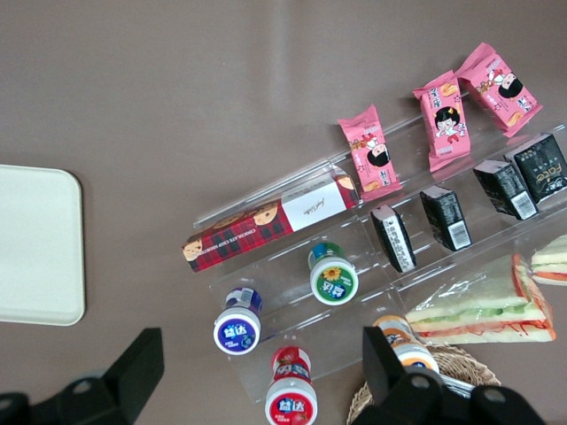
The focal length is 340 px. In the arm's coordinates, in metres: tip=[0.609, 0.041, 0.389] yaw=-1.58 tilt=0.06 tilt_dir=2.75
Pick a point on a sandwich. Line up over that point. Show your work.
Sandwich: at (550, 260)
Going straight down, the gripper lands at: (285, 214)
Gap right in the picture ~ 0.299 m
Gap up in the picture ~ -0.047 m
Picture right, in the arm's axes = (cos(yaw), sin(yaw)) = (cos(-1.58), sin(-1.58)) = (-0.009, -1.000)
Picture up, in the arm's axes = (-sin(yaw), cos(yaw)) = (1.000, -0.009)
Move = gap right * picture right + gap up * picture up = 0.299 * (-0.009, -1.000) + (-0.047) * (1.000, -0.009) = (-0.050, -0.299) m
Goal = tip + move = (0.609, 0.041) + (-0.050, -0.299) = (0.559, -0.258) m
Length of the move = sqrt((-0.050)**2 + (-0.299)**2) = 0.303 m
Lined up before moving (within 0.02 m)? 0.303 >= 0.02, so no
